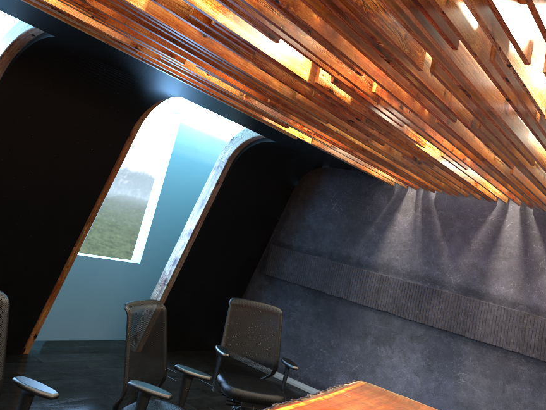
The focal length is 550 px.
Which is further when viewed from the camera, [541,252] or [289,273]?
[289,273]

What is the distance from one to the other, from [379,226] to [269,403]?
337 cm

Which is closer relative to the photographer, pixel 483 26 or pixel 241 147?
pixel 483 26

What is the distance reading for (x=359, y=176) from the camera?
8.12 m

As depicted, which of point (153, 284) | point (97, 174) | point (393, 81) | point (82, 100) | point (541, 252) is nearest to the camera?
point (393, 81)

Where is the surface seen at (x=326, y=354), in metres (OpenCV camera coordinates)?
(0.72, 1.98, 7.96)

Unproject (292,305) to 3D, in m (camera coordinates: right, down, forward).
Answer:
(0.29, 1.42, 8.40)

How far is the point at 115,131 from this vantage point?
5966mm

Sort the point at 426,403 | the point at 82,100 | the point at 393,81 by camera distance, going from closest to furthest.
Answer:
the point at 393,81
the point at 82,100
the point at 426,403

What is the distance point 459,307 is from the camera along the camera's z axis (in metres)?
7.02

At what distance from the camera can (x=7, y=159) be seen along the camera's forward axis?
5.26 meters

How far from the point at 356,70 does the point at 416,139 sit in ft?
5.38

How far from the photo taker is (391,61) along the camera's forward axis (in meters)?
2.89

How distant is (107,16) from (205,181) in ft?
18.5

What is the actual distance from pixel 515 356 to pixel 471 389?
0.65m

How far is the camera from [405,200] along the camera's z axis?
25.1 ft

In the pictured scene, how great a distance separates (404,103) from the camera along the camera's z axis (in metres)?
3.57

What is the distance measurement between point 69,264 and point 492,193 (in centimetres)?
478

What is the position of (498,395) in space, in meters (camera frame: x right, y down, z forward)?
(2.51, 2.09, 6.66)

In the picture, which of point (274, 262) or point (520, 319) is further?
point (274, 262)

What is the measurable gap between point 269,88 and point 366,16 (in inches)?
69.2

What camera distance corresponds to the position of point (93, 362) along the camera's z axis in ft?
22.4

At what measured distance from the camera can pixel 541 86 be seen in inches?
119
